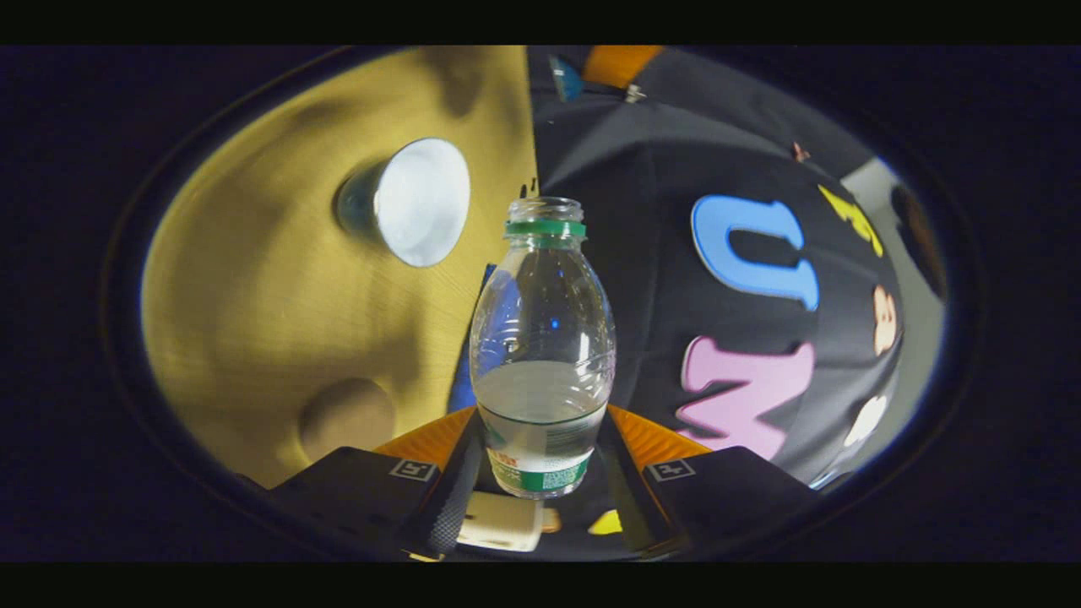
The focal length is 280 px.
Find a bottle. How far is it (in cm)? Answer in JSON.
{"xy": [542, 334], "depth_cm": 10.0}
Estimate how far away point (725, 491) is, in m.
0.055
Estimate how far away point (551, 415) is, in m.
0.105
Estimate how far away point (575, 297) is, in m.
0.101
